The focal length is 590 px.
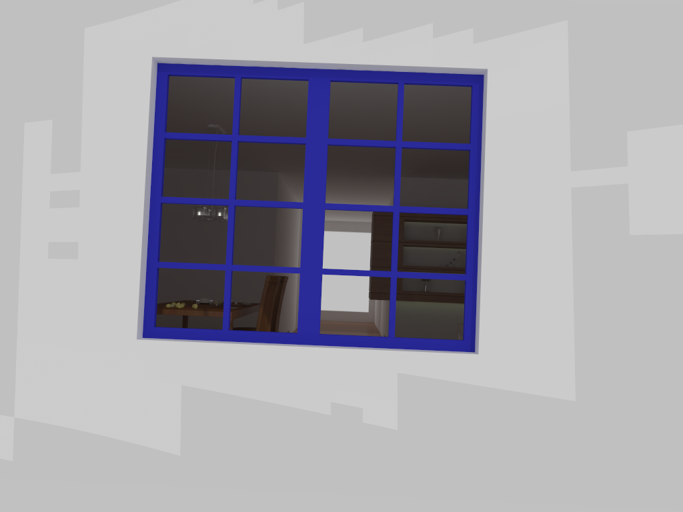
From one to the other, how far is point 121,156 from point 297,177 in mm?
5597

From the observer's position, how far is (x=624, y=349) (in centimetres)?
291

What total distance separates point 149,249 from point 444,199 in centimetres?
570

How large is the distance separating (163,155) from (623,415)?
8.71 feet

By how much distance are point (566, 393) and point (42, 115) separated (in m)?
2.97

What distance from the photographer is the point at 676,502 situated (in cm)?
288

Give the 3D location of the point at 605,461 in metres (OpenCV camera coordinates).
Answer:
(1.29, 1.01, 2.89)

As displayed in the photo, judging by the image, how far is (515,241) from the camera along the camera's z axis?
2939mm

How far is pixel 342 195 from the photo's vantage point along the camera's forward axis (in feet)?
33.6

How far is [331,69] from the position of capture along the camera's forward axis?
3074mm

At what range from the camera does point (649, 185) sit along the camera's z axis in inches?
116

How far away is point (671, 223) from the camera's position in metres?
2.93

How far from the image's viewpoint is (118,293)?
2959 millimetres

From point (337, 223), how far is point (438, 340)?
11923mm

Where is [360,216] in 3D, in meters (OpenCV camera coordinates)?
(0.43, -0.90, 13.46)

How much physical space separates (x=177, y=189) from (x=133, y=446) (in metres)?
5.75

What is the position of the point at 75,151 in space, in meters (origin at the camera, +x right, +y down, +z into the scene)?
(-1.35, -0.53, 2.99)

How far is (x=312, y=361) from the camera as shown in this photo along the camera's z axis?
2930 millimetres
